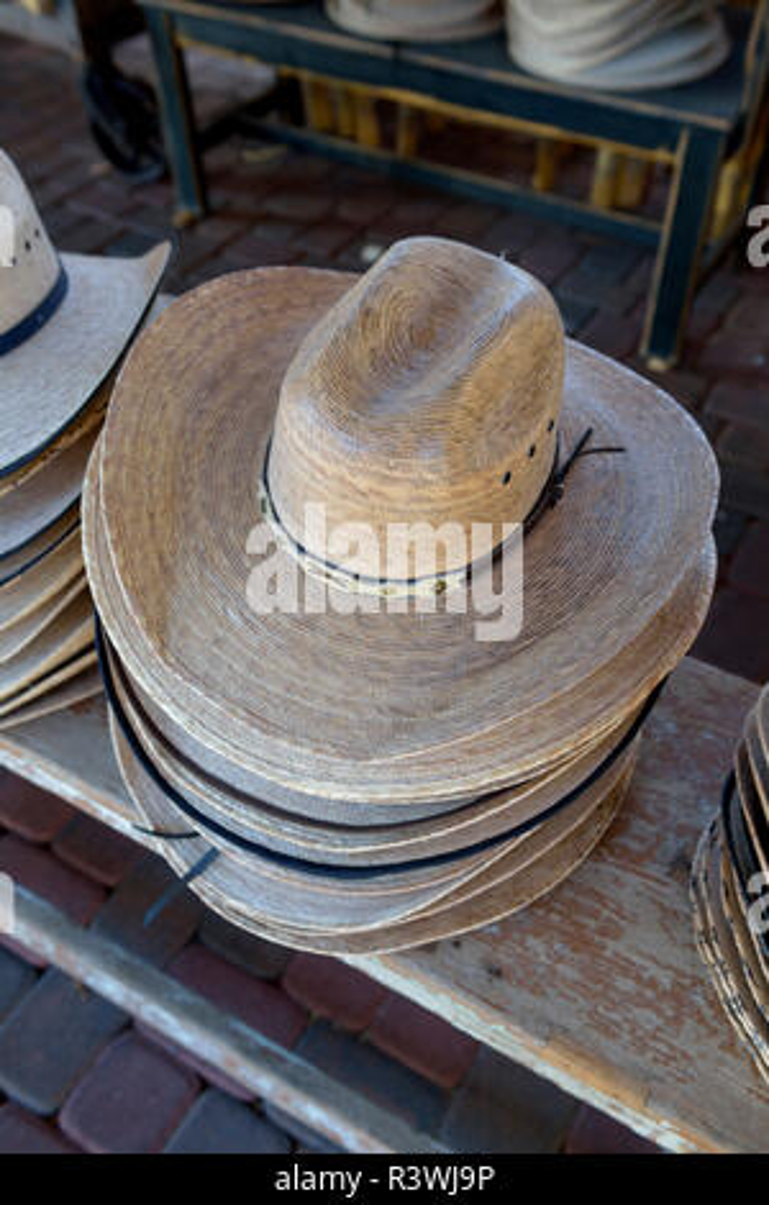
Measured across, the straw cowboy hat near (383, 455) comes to 0.371 meters.
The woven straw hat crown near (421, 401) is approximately 0.162 meters in width.
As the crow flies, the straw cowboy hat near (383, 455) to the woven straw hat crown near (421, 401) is 0.040 meters.
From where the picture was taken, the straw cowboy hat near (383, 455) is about 0.896 meters away.
